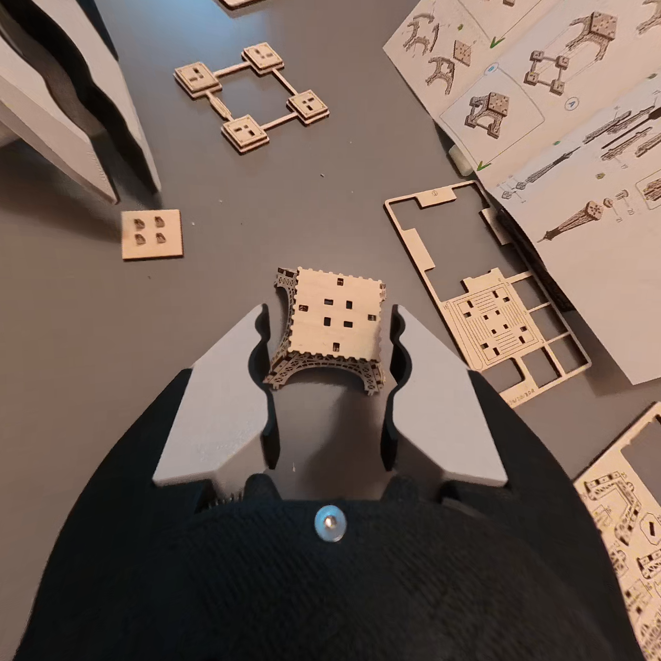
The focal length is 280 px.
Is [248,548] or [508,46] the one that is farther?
[508,46]

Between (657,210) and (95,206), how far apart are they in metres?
0.344

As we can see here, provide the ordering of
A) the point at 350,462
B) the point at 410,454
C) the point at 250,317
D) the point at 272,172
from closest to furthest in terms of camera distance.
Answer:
1. the point at 410,454
2. the point at 250,317
3. the point at 350,462
4. the point at 272,172

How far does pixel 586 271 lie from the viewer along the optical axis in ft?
0.609

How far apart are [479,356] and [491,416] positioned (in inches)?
4.73

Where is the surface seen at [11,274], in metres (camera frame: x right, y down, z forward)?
(-0.172, -0.030, 0.150)

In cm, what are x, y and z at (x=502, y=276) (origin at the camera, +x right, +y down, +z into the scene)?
(12.6, -4.0, 20.4)

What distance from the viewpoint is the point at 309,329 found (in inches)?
5.39

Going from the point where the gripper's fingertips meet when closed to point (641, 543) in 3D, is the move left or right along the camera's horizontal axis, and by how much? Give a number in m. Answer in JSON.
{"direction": "right", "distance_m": 0.182}

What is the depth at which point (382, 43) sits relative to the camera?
10.36 inches

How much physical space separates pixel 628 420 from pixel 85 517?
285 millimetres

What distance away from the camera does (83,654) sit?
0.120 feet

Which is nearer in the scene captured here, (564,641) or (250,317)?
(564,641)

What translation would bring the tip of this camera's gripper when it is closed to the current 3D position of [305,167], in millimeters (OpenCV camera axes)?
(-18, -107, 53)

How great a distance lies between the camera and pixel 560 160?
0.637ft

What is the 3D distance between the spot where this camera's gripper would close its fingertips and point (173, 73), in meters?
0.223

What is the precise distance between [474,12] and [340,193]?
188mm

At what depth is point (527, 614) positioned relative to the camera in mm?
40

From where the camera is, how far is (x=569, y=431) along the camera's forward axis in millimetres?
179

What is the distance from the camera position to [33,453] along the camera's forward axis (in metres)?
0.129

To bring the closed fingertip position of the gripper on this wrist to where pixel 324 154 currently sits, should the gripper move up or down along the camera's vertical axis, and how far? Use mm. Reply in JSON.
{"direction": "up", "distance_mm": 120}

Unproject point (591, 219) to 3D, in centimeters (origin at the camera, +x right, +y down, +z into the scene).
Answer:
(17.2, -7.3, 18.3)

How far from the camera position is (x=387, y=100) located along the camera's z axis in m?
0.242

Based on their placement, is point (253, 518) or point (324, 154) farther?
point (324, 154)

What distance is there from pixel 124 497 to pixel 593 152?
0.294 m

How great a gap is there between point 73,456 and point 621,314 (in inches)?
12.51

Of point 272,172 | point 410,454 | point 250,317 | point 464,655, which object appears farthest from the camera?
point 272,172
